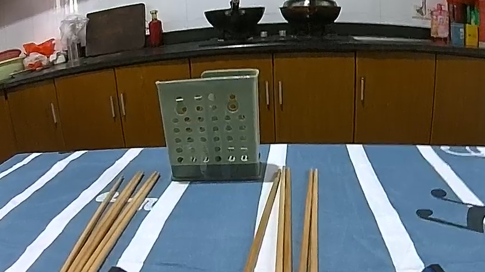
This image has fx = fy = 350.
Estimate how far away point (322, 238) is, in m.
0.346
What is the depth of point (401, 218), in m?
0.372
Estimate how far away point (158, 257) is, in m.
0.319
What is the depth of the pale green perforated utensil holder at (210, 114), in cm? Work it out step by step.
True size ≈ 13.1 cm
Edges: (163, 129), (258, 123)
Apparent size = √((258 − 163)² + (129 − 123)²) = 95 px
Depth = focal length × true size / apparent size = 350 × 13.1 / 95 = 48.3 cm
